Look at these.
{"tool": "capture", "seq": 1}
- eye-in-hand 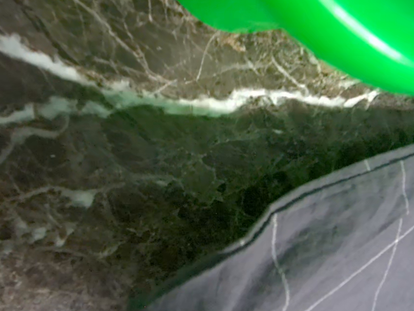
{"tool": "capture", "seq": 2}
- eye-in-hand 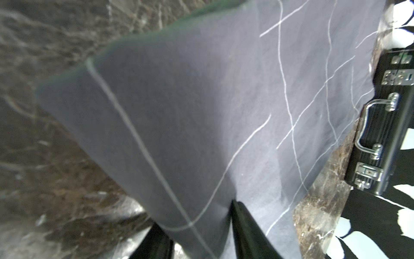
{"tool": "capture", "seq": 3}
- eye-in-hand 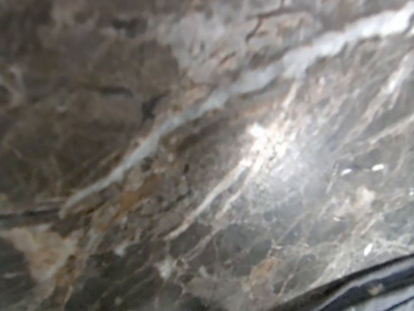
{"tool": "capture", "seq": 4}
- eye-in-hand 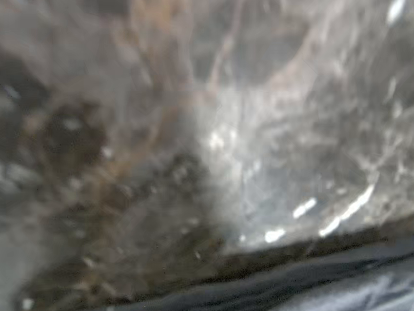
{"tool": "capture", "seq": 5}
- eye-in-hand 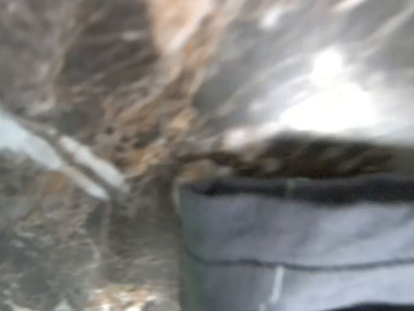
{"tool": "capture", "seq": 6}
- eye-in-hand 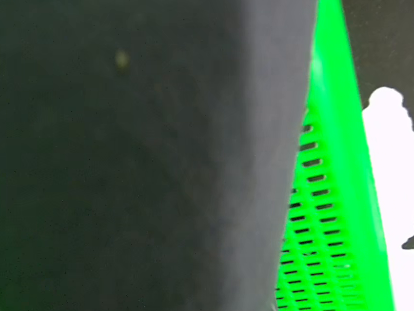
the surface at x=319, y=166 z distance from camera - 0.125 metres
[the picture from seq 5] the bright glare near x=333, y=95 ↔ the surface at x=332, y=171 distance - 0.016 metres
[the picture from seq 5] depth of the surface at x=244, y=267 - 0.078 metres
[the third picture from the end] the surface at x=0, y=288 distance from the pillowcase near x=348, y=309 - 0.089 metres
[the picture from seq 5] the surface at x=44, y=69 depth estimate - 0.057 metres
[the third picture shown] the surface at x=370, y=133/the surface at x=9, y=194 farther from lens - the surface at x=370, y=133
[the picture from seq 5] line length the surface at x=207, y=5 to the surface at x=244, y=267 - 0.054 metres
